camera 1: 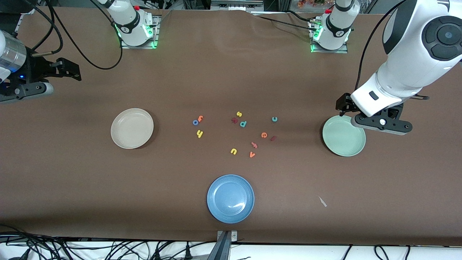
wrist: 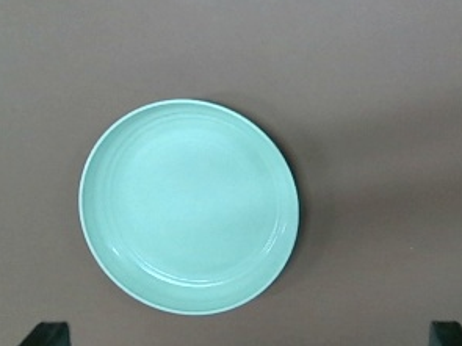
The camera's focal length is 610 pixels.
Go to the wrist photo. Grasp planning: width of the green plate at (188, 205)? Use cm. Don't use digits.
Twenty centimetres

